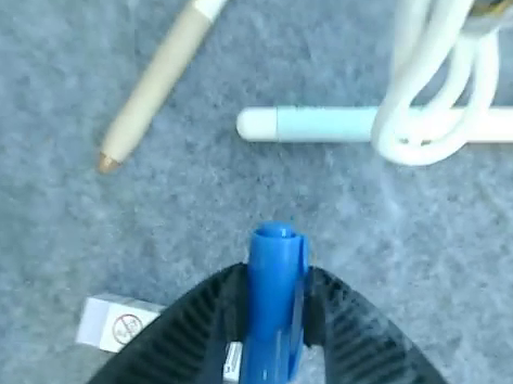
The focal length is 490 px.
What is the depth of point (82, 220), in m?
0.182
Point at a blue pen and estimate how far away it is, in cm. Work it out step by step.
Location: (277, 264)
Opposite edges: (248, 333), (302, 337)
Span in pixels = √((302 - 248)² + (337 - 333)²) = 54 px
Physical span ≈ 1.4 cm
Distance = focal length · physical span / span in pixels = 490 · 1.4 / 54 = 12.7 cm
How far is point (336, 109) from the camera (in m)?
0.183
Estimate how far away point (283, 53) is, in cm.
18.8
